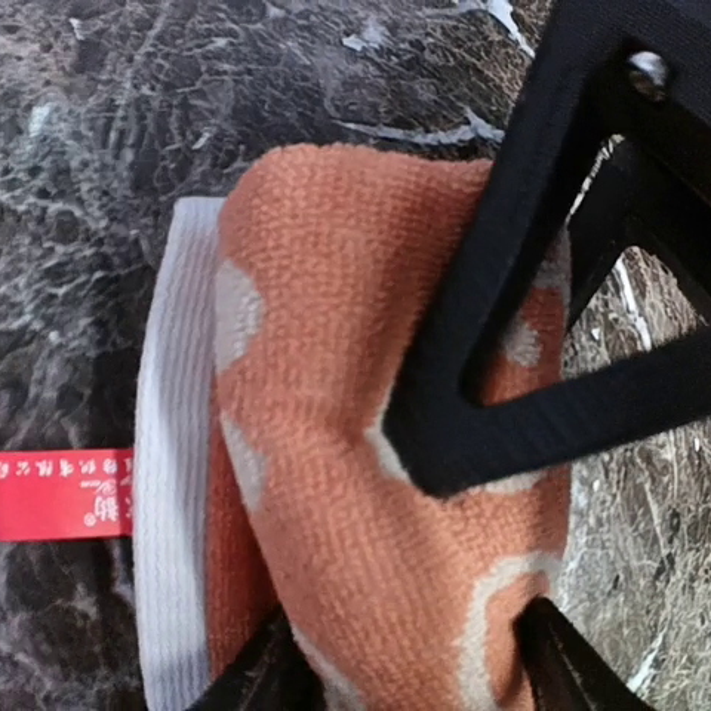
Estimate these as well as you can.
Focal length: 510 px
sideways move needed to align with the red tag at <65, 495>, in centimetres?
left: 6.5 centimetres
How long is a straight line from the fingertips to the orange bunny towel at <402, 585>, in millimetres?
around 39 millimetres
